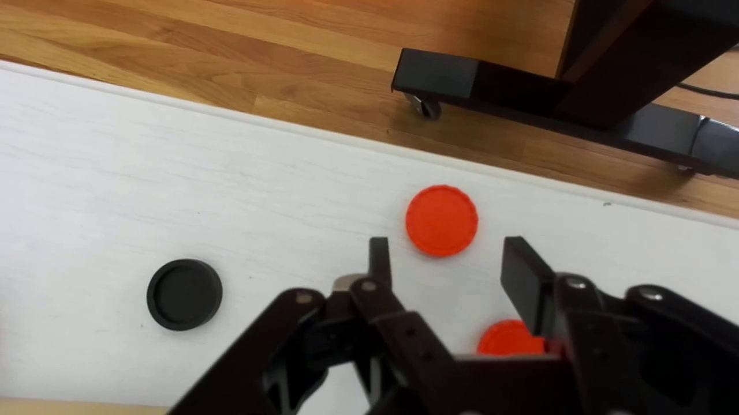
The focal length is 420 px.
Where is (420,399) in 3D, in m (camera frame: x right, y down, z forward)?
(0.009, 0.034, 0.075)

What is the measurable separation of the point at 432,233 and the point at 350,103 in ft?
2.353

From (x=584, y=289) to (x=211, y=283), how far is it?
0.147 metres

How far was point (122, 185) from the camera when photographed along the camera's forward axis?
199mm

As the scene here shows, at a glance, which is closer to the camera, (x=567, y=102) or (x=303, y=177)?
(x=303, y=177)

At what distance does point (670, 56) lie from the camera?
0.479 metres

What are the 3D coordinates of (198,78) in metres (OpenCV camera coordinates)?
(-0.369, -0.283, 0.899)

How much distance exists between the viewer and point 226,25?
0.909 meters

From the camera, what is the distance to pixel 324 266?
0.188 meters

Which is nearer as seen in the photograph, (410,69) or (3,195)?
(3,195)

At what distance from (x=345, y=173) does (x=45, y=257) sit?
0.145m

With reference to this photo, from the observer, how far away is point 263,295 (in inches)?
7.39

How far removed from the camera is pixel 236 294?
0.189 m

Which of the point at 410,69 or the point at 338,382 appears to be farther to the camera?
the point at 410,69

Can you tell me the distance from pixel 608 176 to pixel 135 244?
2.708 feet

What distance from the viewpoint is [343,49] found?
0.880 metres

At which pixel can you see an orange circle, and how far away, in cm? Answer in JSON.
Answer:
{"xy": [441, 221], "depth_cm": 18.6}

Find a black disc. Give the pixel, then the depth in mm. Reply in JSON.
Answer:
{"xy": [185, 294], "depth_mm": 186}

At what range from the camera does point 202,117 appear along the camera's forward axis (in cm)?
20.2
